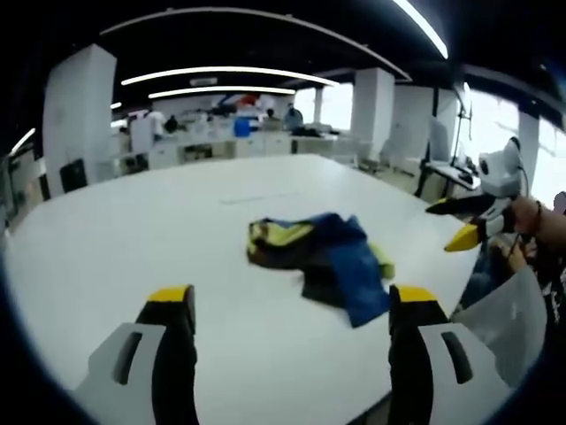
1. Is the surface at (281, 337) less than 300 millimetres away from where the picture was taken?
Yep.
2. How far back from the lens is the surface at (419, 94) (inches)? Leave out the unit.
129.8
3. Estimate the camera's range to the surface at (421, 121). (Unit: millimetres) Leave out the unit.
3466
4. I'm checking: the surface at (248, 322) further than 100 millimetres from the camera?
Yep.
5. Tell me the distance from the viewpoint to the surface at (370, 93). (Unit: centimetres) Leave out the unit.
352.3
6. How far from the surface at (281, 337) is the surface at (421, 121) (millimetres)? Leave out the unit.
5166
